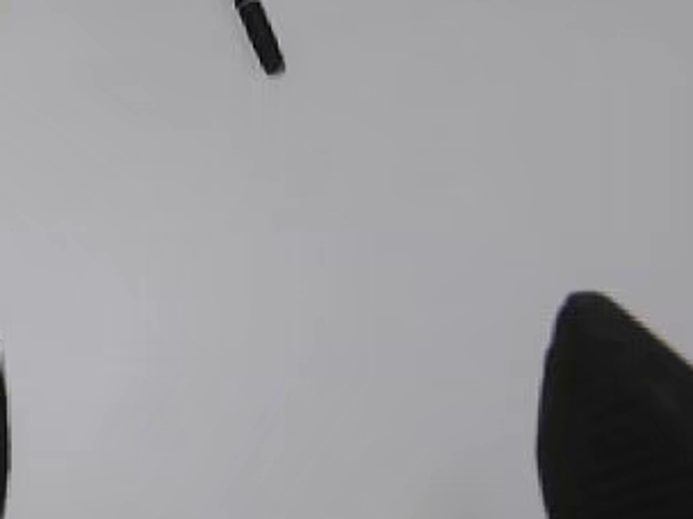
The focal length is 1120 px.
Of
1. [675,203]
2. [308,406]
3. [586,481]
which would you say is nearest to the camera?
[586,481]

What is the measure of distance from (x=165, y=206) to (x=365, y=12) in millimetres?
105

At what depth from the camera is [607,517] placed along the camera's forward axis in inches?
4.20

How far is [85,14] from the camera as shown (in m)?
0.401

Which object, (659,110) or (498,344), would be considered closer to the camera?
(498,344)

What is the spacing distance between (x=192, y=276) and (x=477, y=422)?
99 millimetres

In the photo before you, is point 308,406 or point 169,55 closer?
point 308,406

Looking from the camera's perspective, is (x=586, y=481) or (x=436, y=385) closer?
(x=586, y=481)

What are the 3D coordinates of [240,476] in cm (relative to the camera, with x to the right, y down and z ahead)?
(-3.1, 6.3, 33.0)

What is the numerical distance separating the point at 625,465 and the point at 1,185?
12.04 inches

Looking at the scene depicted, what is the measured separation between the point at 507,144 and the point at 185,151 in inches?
4.30

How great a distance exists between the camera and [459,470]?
0.332 meters

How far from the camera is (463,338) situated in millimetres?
349

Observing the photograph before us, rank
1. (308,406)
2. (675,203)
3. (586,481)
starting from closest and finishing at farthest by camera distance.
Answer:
(586,481) → (308,406) → (675,203)

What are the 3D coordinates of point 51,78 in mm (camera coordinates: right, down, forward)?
(-105, -64, 389)

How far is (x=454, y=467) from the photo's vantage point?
0.333 metres

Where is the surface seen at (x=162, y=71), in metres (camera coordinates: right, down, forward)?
(-0.065, -0.067, 0.391)

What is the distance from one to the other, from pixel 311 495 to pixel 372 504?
18 millimetres

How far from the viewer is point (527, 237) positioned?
0.365 m

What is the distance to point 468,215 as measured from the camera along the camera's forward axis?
1.207 ft

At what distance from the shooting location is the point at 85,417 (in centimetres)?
33.7

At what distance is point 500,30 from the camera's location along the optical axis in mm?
401

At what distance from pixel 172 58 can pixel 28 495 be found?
0.158 metres
